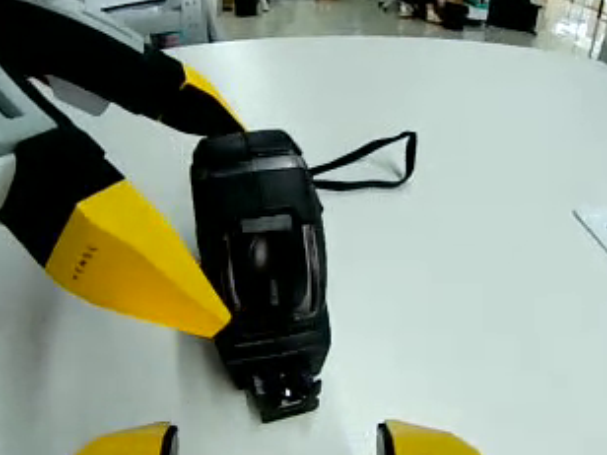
Q: Determine the distance from the tape seen at (265, 260) to point (251, 454). Give it in cm.
A: 8
Q: From where this photo was taken, how far away is the tape seen at (265, 260) in cm?
A: 14
Q: Is point (251, 454) or point (540, 255) the nearer one?
A: point (251, 454)
Q: Looking at this photo, what's the depth of point (578, 316) in cm?
A: 20
Q: Along the viewing direction, how far away is point (462, 436) in cm?
A: 15
Q: Is point (470, 215) nearer than 50 cm to the camera or not?
A: Yes
Q: Report the depth value at point (501, 302). Give it in cm.
A: 21
Q: how far between point (578, 316) and point (430, 130)
Give it in cm.
A: 21
